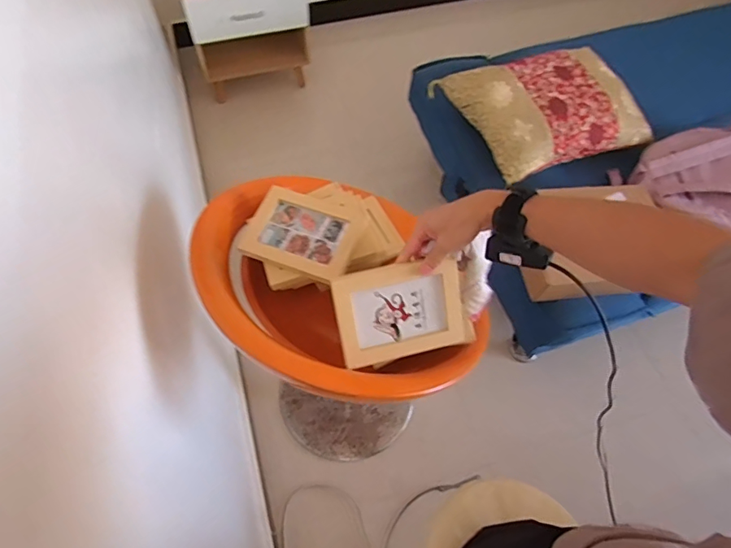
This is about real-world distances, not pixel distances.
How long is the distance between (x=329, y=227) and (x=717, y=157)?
47.55 inches

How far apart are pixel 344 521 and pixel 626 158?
1272mm

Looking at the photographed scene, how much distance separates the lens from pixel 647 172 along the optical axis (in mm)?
1365

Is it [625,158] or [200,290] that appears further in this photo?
[625,158]

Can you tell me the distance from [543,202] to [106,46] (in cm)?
77.5

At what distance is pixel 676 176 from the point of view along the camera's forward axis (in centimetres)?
135.5

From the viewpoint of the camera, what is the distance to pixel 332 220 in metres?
0.711

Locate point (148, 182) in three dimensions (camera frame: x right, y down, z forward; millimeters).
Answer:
(-372, -154, 823)

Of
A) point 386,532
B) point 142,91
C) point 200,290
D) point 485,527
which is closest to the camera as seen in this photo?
point 200,290

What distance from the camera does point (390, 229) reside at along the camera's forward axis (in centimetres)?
81.3

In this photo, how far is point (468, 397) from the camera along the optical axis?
1361 mm

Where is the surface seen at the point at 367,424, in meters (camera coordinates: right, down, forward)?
(0.004, 0.426, 1.332)

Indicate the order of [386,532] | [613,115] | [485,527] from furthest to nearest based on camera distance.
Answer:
1. [613,115]
2. [386,532]
3. [485,527]

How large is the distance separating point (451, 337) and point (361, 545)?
0.848 metres

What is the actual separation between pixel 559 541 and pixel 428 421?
2.722ft

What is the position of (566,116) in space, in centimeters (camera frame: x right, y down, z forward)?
(53.3, -41.3, 131.8)

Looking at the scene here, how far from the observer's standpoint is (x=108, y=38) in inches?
33.72

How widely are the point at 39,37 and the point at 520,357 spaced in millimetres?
1330

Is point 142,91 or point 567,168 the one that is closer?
point 142,91

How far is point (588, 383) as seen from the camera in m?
1.261

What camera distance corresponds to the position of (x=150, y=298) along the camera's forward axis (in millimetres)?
642

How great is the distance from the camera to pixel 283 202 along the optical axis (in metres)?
0.738

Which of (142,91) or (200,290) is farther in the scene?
(142,91)
